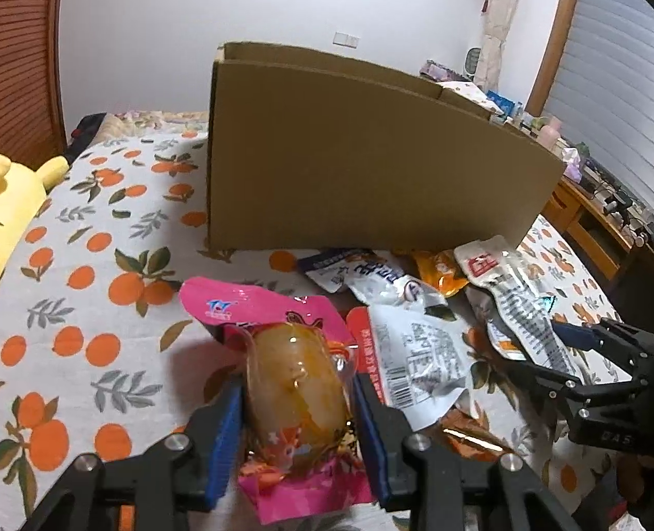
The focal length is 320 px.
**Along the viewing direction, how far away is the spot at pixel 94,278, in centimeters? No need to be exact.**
about 16 cm

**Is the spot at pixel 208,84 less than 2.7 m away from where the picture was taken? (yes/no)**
yes

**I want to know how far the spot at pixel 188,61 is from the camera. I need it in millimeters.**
about 1530 mm

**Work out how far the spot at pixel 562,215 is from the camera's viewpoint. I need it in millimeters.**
about 1148 mm

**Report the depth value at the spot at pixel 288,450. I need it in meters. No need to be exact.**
about 0.09 m

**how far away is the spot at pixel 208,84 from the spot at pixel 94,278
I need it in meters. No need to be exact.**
about 2.01 m

